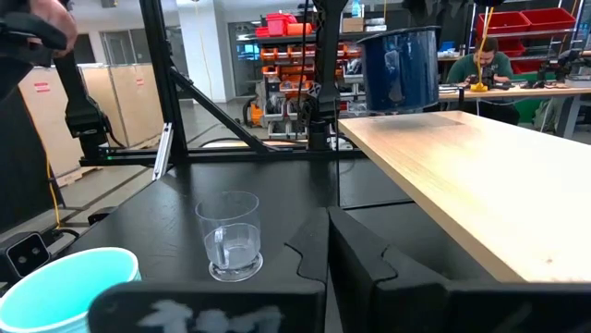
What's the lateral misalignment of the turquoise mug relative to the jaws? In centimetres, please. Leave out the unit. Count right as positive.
-20.6
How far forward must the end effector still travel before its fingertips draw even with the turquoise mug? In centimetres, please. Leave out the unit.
8.1
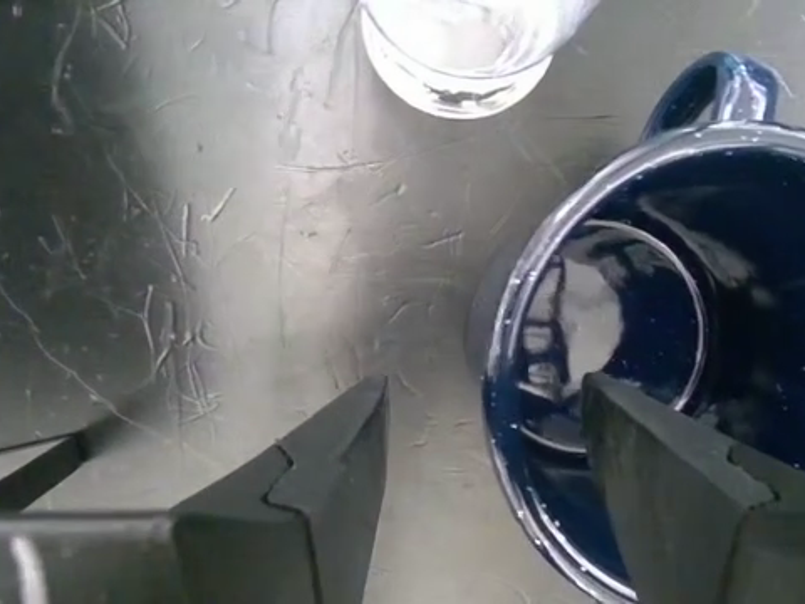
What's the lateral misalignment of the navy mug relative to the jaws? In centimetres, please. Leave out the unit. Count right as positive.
8.0
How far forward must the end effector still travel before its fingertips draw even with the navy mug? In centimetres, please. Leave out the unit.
5.9
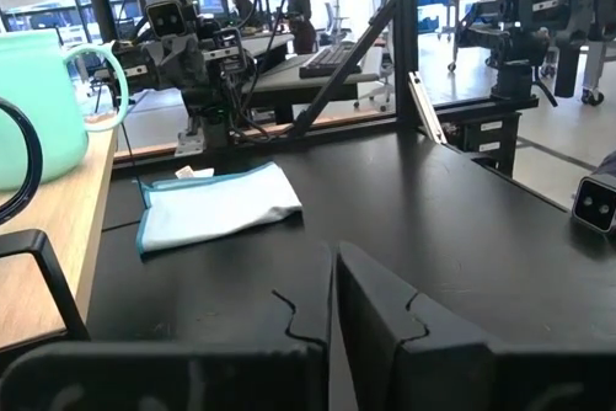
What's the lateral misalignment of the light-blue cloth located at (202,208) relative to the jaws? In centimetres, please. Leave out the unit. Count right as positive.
-13.5
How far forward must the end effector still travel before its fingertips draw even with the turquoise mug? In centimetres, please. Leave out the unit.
14.3
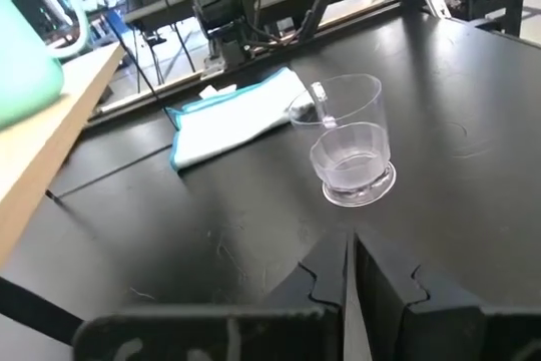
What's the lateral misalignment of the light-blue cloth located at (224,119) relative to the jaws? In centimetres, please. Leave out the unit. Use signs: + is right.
-14.8
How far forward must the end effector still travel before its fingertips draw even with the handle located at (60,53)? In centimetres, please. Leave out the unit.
14.7
